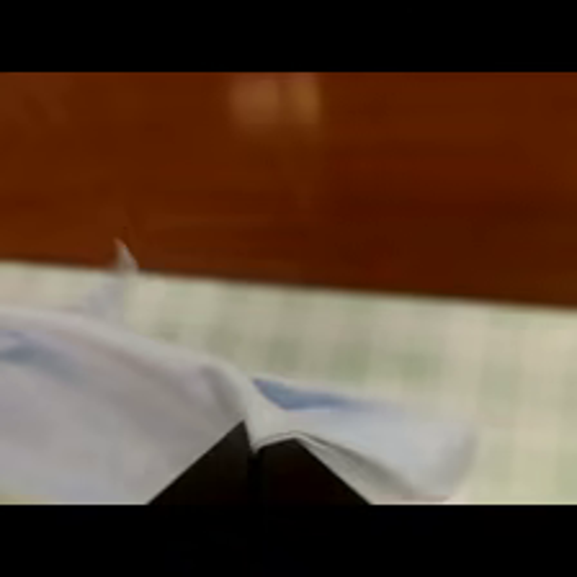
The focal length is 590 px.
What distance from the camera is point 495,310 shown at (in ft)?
2.12

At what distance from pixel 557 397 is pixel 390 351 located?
6.69 inches

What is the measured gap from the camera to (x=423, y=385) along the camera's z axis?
0.63m

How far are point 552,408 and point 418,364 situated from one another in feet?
0.44

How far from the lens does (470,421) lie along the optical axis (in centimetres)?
60.4

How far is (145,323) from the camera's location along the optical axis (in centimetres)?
75.4

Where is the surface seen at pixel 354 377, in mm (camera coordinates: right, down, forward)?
(115, 63, 656)

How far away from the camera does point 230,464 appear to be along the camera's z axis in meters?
0.15

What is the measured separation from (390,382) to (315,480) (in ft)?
1.70

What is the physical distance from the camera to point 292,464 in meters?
0.15

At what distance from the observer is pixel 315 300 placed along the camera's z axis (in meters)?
0.71

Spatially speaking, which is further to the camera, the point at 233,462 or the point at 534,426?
the point at 534,426

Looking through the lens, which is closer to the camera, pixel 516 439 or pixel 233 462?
pixel 233 462

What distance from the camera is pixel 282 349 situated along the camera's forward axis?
0.69 metres

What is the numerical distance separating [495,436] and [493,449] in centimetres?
1.3

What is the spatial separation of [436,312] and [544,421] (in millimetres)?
156

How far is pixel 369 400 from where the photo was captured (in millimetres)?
640

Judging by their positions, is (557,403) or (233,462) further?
(557,403)

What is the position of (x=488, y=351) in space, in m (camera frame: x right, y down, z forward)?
(0.252, 0.033, 0.628)

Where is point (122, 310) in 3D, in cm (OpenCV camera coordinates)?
(-16.7, -1.4, 77.0)

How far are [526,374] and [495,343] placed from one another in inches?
1.74
